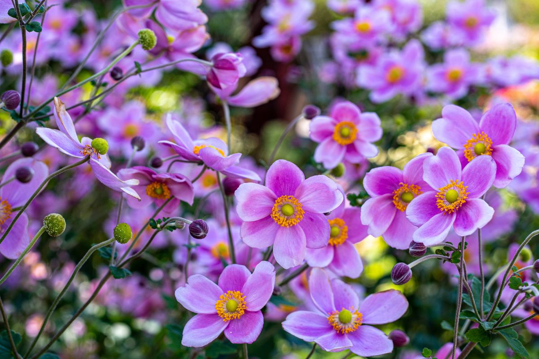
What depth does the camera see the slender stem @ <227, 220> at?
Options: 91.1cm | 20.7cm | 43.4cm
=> 43.4cm
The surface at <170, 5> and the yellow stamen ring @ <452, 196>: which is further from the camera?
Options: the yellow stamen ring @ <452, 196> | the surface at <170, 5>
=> the surface at <170, 5>
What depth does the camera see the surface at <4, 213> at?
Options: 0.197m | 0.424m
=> 0.424m
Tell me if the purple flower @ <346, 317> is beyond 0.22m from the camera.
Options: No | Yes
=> Yes
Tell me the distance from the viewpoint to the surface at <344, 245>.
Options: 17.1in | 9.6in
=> 17.1in
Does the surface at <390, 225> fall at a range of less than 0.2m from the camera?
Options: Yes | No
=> No
